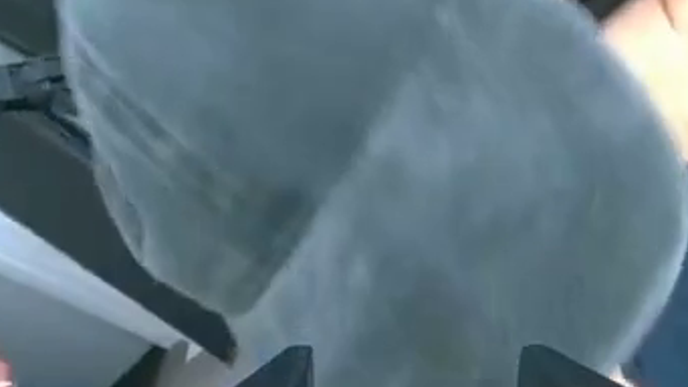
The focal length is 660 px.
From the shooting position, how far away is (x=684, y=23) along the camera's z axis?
586 millimetres

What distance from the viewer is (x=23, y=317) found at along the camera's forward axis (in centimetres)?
408.9

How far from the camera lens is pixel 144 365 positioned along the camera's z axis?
459.9 centimetres

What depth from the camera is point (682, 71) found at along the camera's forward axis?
555mm

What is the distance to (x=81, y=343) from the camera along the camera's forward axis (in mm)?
4284

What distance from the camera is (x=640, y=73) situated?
1.959 ft

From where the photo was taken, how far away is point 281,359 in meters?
0.097

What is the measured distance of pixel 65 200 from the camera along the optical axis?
3122mm
